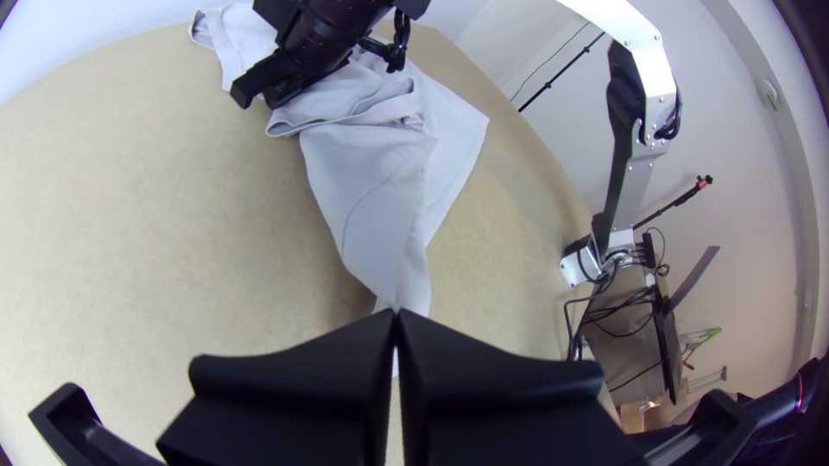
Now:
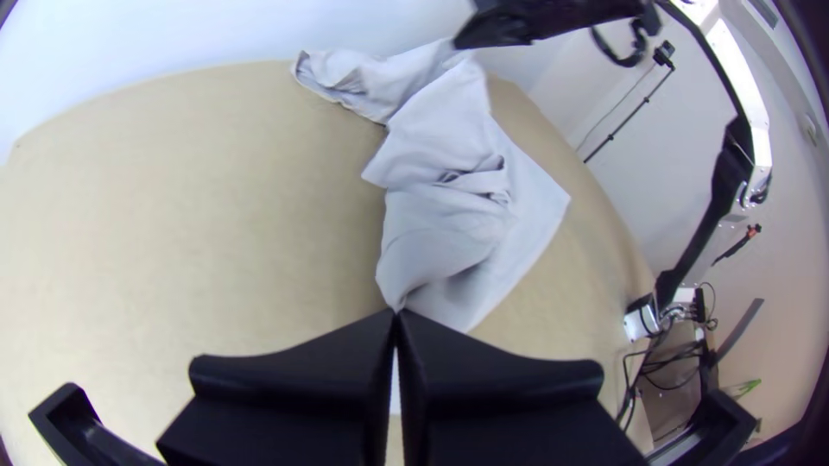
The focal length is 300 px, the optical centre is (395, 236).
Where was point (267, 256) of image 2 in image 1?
[148, 216]
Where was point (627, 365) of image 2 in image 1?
[569, 312]
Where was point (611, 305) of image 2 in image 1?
[545, 248]
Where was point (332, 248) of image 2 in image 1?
[210, 200]
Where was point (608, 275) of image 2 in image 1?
[539, 216]
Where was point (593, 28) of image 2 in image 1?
out of view
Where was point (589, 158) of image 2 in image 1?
[524, 107]
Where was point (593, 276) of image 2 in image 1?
[521, 217]
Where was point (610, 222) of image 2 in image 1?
[541, 163]
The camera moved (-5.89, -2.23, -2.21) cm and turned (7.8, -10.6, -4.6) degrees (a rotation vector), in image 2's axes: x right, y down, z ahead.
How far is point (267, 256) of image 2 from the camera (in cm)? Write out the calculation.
Same point in image 1: (148, 216)
Lens distortion: too large to triangulate
Depth ≈ 25.4 cm
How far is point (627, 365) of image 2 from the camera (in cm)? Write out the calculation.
Same point in image 1: (569, 312)
Lens distortion: too large to triangulate
Depth ≈ 36.8 cm
